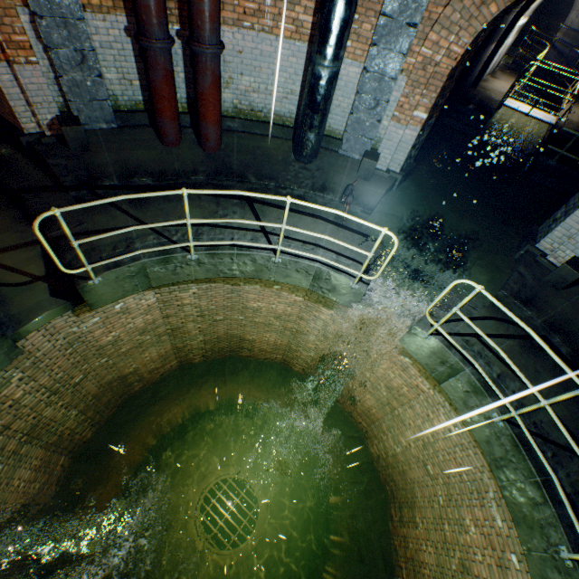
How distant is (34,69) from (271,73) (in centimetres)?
404

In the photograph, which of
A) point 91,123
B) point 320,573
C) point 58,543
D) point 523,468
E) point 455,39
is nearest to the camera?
point 523,468

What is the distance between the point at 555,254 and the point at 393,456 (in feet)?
18.4

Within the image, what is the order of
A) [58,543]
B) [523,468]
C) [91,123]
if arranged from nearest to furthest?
1. [523,468]
2. [91,123]
3. [58,543]

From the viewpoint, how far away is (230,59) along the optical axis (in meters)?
5.62

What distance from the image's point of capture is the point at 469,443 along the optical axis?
4891 millimetres

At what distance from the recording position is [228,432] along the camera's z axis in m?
13.1

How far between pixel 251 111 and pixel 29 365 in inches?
250

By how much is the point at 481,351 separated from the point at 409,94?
16.2 ft

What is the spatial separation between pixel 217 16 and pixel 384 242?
482 centimetres

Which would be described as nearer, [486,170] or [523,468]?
[523,468]

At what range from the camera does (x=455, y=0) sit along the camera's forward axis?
455cm

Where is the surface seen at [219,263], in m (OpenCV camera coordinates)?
(-1.25, -0.46, 5.16)

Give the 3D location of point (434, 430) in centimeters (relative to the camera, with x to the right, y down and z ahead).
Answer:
(282, 274, 563)

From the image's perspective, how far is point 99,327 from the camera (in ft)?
17.6

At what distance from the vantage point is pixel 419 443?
241 inches

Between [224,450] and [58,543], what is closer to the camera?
[58,543]

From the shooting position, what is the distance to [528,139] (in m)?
11.6

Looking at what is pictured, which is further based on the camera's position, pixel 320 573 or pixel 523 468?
pixel 320 573

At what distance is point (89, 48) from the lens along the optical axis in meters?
4.79

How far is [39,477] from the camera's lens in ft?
19.2

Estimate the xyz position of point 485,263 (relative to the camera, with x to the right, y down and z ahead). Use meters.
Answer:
(4.12, -0.54, 6.09)

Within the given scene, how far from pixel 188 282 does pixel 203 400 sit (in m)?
7.73
